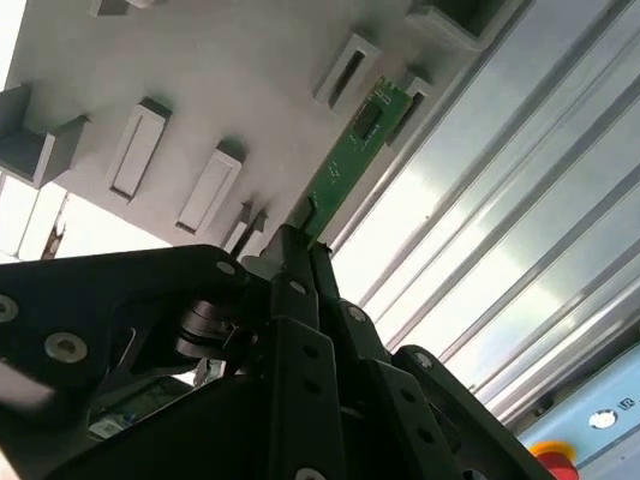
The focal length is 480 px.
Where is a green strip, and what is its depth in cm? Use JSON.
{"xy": [377, 119], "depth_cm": 16.1}
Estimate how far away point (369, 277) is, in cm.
31.9
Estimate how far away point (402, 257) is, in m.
0.309
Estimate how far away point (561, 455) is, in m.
0.335
